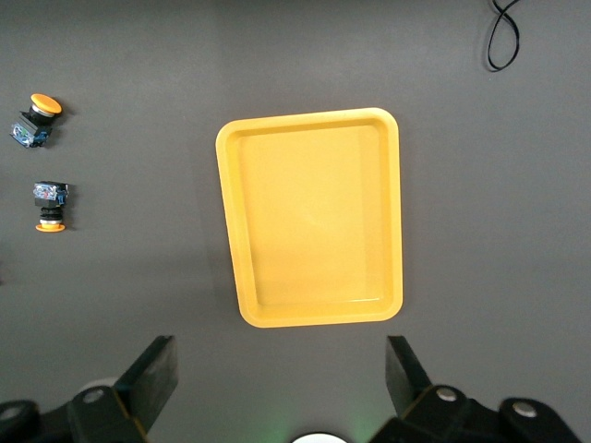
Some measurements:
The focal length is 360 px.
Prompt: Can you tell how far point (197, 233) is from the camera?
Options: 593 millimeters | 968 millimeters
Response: 593 millimeters

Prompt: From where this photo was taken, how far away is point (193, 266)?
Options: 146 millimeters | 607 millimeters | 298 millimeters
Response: 607 millimeters

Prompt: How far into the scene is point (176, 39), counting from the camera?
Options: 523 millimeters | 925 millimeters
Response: 523 millimeters

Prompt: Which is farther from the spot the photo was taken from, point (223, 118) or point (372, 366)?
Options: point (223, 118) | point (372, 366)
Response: point (372, 366)

